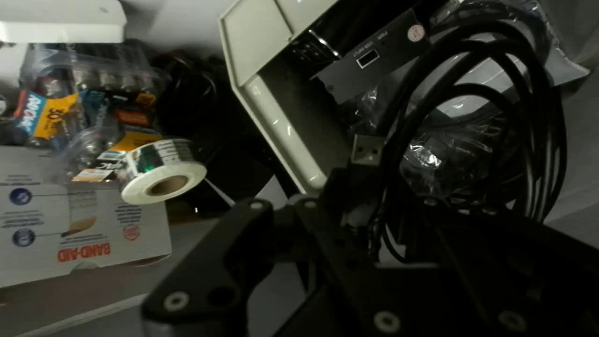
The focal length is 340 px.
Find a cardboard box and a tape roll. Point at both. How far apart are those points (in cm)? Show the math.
Cardboard box: pixel (69, 230), depth ~ 26.9 cm
Tape roll: pixel (161, 171), depth ~ 24.5 cm
Difference across the image ~ 9.4 cm
Depth difference = 26.9 - 24.5 = 2.4 cm
Total distance = sqrt(difference across the image**2 + depth difference**2) = sqrt(9.4**2 + 2.4**2) = 9.7 cm
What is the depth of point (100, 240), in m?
0.28
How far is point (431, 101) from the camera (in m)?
0.16
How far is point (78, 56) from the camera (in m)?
0.23
